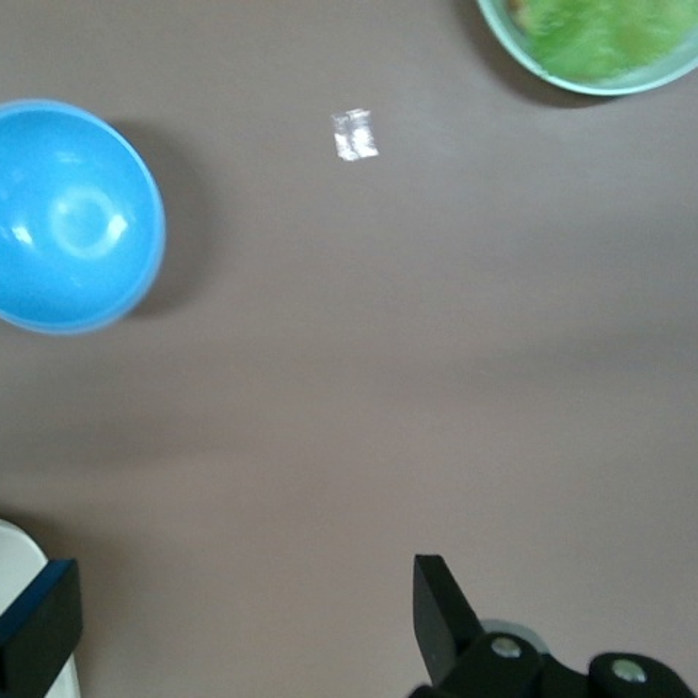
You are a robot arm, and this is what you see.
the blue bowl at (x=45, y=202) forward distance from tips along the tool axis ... 22.3 cm
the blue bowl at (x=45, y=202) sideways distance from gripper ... left by 15.0 cm
